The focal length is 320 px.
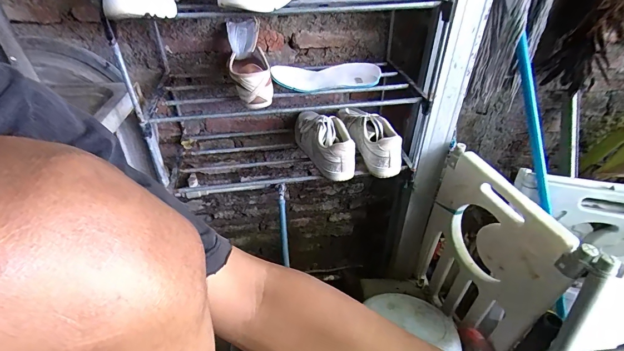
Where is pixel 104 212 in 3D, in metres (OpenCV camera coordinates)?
(-0.079, 0.014, 0.122)

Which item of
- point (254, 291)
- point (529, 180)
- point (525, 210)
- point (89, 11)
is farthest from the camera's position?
point (529, 180)

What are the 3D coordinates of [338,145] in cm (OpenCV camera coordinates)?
(5.6, -6.3, 67.1)

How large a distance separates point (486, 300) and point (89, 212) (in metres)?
0.979

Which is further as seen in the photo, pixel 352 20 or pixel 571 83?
pixel 571 83

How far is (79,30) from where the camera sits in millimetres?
717

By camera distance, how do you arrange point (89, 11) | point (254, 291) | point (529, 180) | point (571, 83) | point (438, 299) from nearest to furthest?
point (254, 291) < point (89, 11) < point (529, 180) < point (571, 83) < point (438, 299)

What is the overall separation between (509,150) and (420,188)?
0.353 m

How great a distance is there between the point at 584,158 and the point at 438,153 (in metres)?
0.549

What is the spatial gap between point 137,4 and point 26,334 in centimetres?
45.2

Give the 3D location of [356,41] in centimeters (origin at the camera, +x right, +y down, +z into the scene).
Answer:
(11.4, -34.7, 82.7)

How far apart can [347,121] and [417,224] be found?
469 millimetres

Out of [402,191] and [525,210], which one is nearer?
[525,210]

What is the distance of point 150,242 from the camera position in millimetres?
133

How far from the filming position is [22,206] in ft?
0.348

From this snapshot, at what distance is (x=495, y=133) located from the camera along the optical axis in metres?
1.000

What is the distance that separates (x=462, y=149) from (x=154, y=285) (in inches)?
32.74

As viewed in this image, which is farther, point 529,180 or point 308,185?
point 308,185

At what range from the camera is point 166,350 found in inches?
5.94

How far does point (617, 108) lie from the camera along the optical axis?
1005 millimetres

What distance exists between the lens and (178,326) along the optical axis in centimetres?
14.8

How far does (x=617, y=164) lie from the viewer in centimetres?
79.5

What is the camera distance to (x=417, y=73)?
0.902 m
